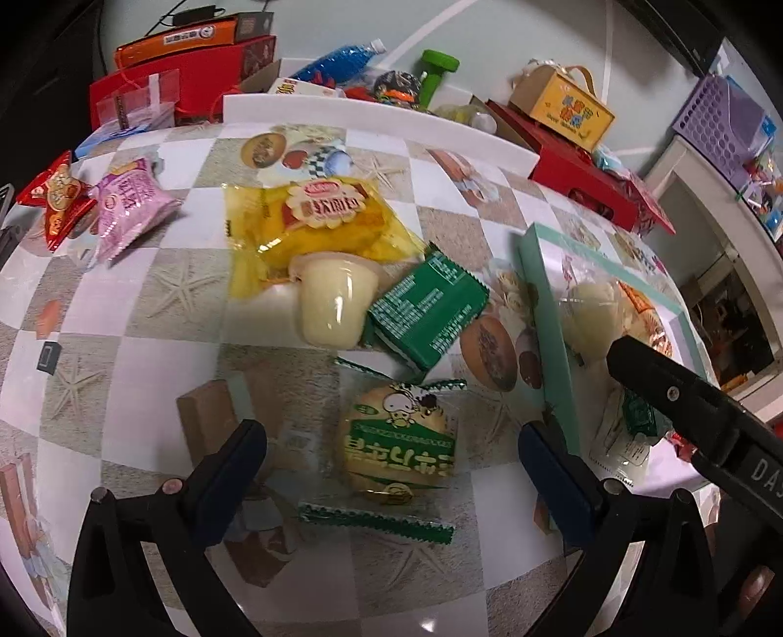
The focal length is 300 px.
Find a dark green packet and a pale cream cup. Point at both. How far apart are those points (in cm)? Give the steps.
Dark green packet: at (428, 313), depth: about 14.6 cm
Pale cream cup: at (335, 301), depth: about 13.0 cm
Difference across the image: about 4.3 cm
Depth difference = 14.6 - 13.0 = 1.6 cm
Total distance = sqrt(difference across the image^2 + depth difference^2) = sqrt(4.3^2 + 1.6^2) = 4.6 cm
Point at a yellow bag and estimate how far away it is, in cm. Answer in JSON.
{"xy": [313, 225], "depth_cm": 13.5}
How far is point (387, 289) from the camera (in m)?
0.153
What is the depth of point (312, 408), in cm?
13.1
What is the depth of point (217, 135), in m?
0.197
